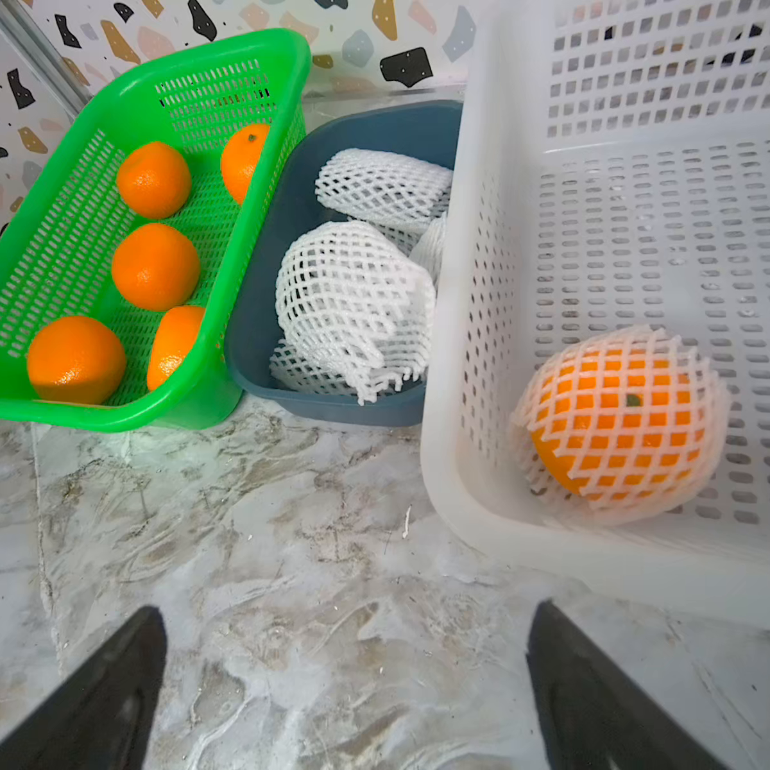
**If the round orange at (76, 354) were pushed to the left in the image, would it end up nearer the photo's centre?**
No

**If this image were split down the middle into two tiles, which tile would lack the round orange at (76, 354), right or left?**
Right

